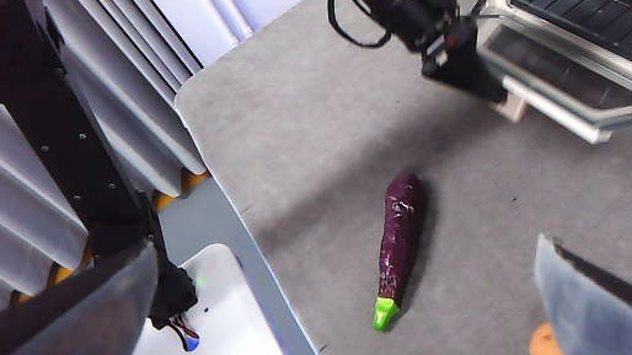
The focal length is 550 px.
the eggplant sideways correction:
right by 43 mm
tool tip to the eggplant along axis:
380 mm
